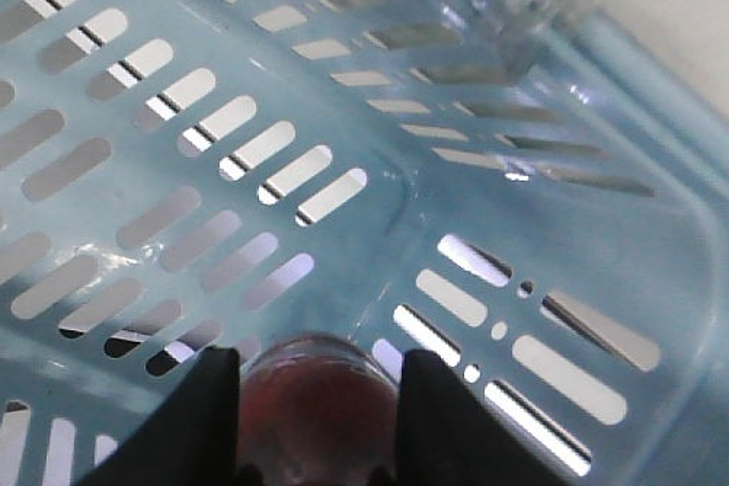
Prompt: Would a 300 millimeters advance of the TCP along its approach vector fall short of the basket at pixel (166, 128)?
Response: no

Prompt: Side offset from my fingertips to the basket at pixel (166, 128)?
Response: left: 5.7 centimeters

